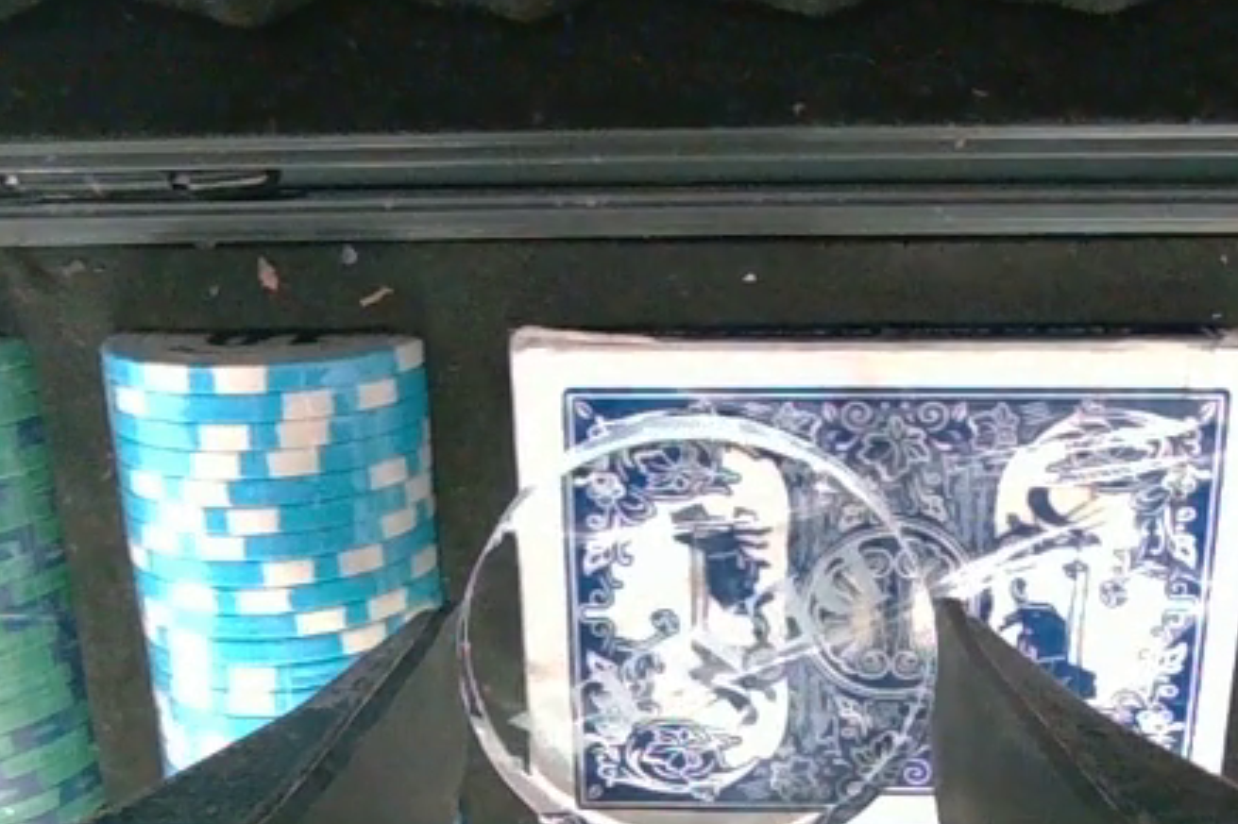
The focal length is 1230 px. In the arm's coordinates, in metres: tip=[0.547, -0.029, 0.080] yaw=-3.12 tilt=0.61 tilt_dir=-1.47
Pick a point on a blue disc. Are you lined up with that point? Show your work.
Blue disc: pixel (386, 392)
Spot straight below the gripper: (699, 620)
Offset right in the image ≈ -0.037 m
Offset up in the image ≈ 0.030 m
Image right, in the arm's axes = (cos(yaw), sin(yaw)) = (cos(-3.12), sin(-3.12)) = (-1.000, -0.022)
Image up, in the arm's axes = (-sin(yaw), cos(yaw)) = (0.022, -1.000)
Move = offset right × image right + offset up × image up = -0.037 × (-1.000, -0.022) + 0.030 × (0.022, -1.000) = (0.038, -0.029) m
Goal = tip + move = (0.547, -0.029) + (0.038, -0.029) = (0.585, -0.058) m
Distance to move = √(0.038² + (-0.029)²) = 0.048 m
Lined up (within 0.02 m)? 0.048 ≥ 0.02, so no
